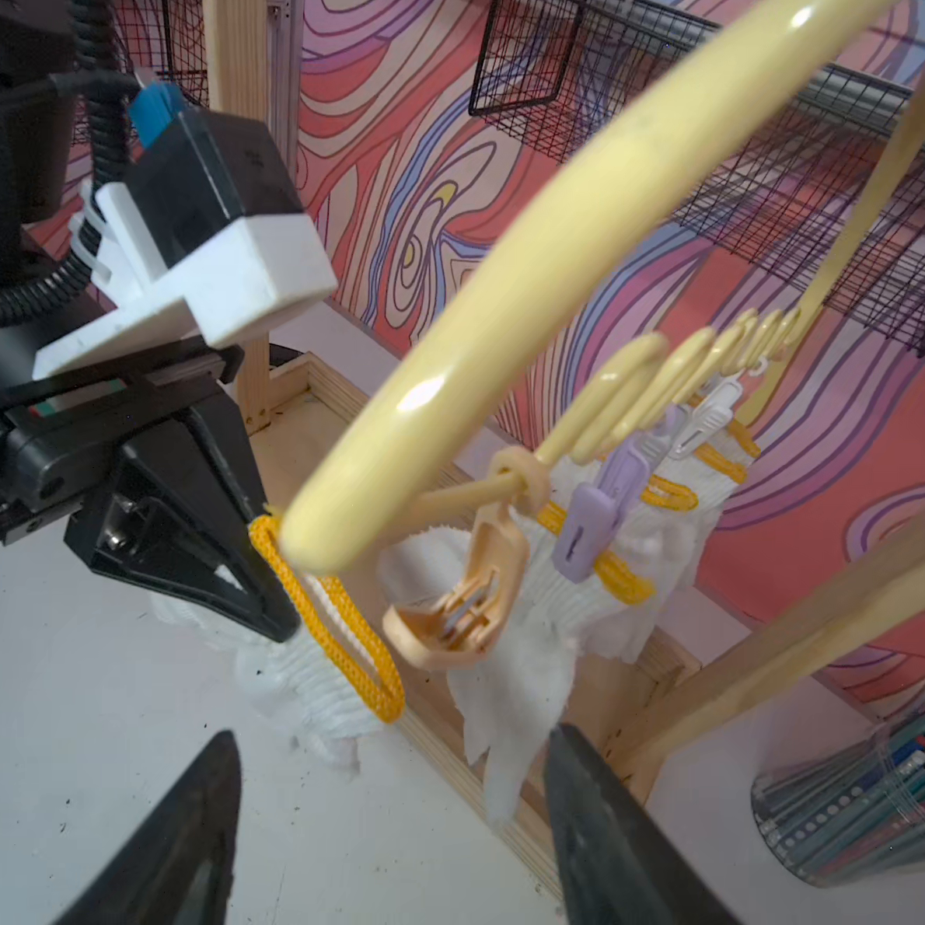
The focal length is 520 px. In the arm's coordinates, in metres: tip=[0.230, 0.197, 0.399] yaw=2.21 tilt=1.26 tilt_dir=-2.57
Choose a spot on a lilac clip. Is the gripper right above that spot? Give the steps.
Lilac clip: pixel (598, 508)
Where the gripper would land: below the image
Offset right in the image ≈ 0.080 m
Offset up in the image ≈ 0.094 m
Image right, in the arm's axes = (cos(yaw), sin(yaw)) = (cos(2.21), sin(2.21)) = (-0.597, 0.803)
Image up, in the arm's axes = (-sin(yaw), cos(yaw)) = (-0.803, -0.597)
Move = offset right × image right + offset up × image up = 0.080 × (-0.597, 0.803) + 0.094 × (-0.803, -0.597) = (-0.123, 0.008) m
Goal = tip + move = (0.230, 0.197) + (-0.123, 0.008) = (0.107, 0.205) m
Distance to move = √((-0.123)² + 0.008²) = 0.123 m
Lined up (within 0.02 m)? 0.123 ≥ 0.02, so no
